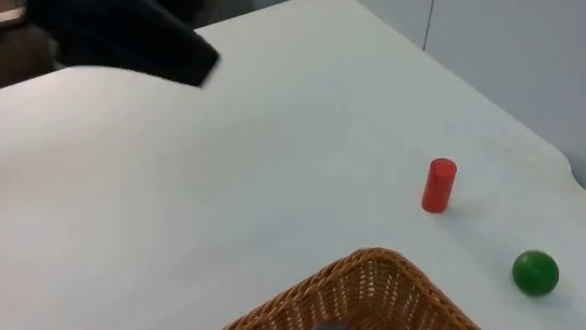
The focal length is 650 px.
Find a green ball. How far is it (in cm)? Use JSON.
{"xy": [534, 269], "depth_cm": 65.1}
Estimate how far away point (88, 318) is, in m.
0.62
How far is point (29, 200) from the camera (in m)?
0.72
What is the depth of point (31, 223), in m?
0.69
